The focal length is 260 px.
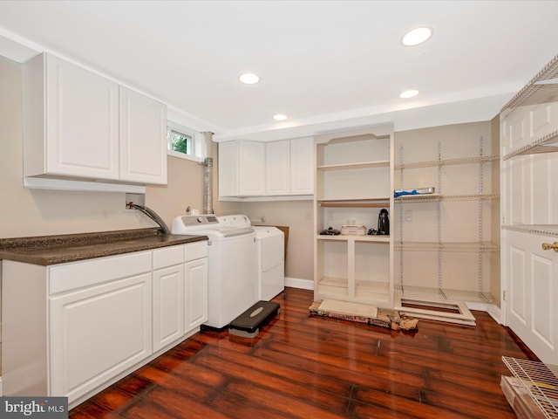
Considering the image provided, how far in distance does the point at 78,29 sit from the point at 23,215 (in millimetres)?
1279

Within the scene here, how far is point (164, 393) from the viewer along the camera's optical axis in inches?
66.1

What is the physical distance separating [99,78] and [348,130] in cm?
255

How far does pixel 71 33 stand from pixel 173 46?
0.59 metres

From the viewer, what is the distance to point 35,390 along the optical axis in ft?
4.77

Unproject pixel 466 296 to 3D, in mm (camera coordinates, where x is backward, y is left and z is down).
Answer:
(-3029, -2217, 1024)

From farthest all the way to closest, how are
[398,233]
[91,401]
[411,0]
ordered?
[398,233]
[91,401]
[411,0]

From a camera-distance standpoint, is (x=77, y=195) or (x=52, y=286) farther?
(x=77, y=195)

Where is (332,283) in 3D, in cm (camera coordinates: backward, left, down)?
(-354, -74, 102)

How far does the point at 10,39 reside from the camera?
156 centimetres

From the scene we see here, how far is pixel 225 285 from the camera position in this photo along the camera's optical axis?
2.56 metres

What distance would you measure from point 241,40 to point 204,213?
2.23 metres

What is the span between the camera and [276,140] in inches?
146

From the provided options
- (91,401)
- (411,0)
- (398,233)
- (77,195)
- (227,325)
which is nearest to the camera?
(411,0)

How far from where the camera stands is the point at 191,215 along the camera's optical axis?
10.2 ft

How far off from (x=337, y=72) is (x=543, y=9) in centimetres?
118

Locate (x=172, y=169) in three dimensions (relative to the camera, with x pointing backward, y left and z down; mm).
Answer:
(-3008, 1251, -465)

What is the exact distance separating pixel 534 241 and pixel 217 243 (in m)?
2.69

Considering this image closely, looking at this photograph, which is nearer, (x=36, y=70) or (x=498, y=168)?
(x=36, y=70)

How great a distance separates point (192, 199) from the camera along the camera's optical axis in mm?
3301

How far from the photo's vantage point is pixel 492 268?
2.93 meters

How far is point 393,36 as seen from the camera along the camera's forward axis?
5.38ft

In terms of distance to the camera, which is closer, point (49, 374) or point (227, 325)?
point (49, 374)
